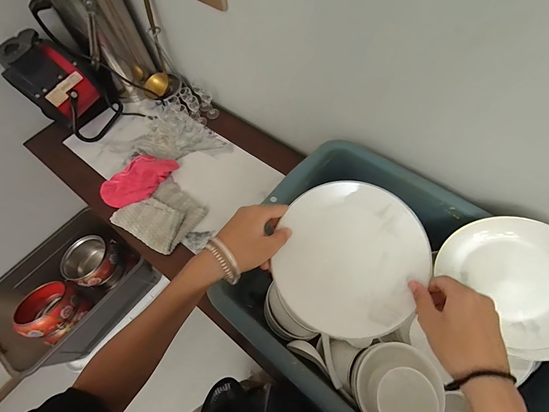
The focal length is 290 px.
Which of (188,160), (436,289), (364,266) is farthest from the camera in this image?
(188,160)

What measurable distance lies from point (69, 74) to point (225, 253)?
2.329 ft

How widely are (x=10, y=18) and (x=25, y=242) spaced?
71.3cm

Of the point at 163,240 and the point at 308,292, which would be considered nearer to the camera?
the point at 308,292

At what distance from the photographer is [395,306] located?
332 millimetres

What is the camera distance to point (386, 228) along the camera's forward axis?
35.6cm

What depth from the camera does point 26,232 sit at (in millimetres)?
1015

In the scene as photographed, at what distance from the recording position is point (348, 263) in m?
0.36

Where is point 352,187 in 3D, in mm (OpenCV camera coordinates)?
(98, -23, 363)

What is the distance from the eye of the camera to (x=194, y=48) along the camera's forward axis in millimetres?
774

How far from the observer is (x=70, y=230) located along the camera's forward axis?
112.3 centimetres

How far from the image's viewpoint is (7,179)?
3.031 feet

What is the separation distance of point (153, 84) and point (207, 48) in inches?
7.52

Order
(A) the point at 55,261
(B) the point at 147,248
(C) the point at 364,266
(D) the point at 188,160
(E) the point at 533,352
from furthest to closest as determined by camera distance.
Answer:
1. (A) the point at 55,261
2. (D) the point at 188,160
3. (B) the point at 147,248
4. (E) the point at 533,352
5. (C) the point at 364,266

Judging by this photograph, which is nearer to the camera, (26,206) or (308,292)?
(308,292)

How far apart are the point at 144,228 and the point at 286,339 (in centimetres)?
39.7

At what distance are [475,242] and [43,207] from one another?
127.2cm

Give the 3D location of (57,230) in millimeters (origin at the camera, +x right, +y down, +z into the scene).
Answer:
(-817, 94, 1089)

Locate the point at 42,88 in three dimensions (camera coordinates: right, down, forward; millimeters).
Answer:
(-543, -273, 677)

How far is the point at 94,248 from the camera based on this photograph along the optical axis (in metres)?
1.15

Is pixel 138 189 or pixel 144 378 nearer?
pixel 144 378

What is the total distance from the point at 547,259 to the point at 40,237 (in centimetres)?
139.2

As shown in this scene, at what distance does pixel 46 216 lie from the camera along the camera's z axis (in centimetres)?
104.8
